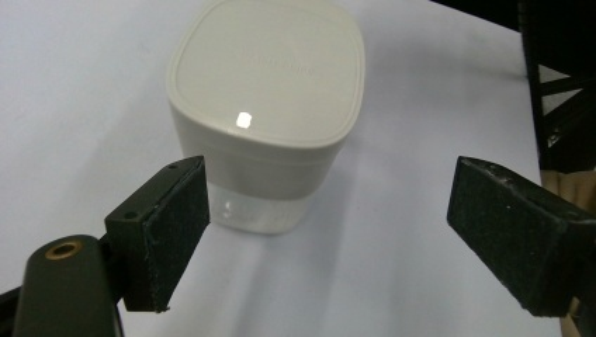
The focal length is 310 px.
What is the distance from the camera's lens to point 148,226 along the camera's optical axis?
0.066 metres

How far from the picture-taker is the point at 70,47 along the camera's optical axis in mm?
246

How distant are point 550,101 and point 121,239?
152.5 centimetres

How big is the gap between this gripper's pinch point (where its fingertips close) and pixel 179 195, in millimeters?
52

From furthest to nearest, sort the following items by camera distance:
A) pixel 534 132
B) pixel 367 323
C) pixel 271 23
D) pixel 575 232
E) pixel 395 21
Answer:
1. pixel 395 21
2. pixel 534 132
3. pixel 367 323
4. pixel 271 23
5. pixel 575 232

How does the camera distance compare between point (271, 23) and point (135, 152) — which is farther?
point (135, 152)

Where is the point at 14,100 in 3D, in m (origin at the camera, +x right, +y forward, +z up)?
(-0.203, 0.217, 0.049)

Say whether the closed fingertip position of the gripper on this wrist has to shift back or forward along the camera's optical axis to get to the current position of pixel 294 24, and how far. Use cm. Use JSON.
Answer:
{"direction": "forward", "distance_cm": 2.7}

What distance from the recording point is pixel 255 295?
18.5 cm

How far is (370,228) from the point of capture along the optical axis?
218mm

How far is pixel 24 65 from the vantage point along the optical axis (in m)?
0.231

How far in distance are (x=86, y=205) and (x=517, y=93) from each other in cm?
39.4

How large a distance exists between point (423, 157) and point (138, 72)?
0.244 m

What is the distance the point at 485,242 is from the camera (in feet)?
0.280

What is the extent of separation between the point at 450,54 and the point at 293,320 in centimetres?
30.3

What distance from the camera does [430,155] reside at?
257mm

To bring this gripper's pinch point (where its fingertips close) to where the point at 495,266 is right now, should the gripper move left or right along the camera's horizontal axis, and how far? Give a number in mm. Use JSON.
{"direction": "right", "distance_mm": 44}

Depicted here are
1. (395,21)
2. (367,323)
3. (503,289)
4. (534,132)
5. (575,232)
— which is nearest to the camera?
(575,232)

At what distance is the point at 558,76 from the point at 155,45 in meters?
1.471

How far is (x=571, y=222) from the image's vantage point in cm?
6.4

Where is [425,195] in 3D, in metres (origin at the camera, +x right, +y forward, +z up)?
(0.099, 0.238, -0.021)

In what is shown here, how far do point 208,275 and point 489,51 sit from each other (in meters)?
0.362

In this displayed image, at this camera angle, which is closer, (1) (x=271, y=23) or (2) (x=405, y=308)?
(1) (x=271, y=23)

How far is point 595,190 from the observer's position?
0.994 feet

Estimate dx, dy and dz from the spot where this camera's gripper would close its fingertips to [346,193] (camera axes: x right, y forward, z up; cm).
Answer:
(2.6, 11.6, -1.6)

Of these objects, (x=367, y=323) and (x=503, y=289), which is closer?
(x=367, y=323)

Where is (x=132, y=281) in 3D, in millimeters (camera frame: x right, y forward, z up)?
(-38, 69, -26)
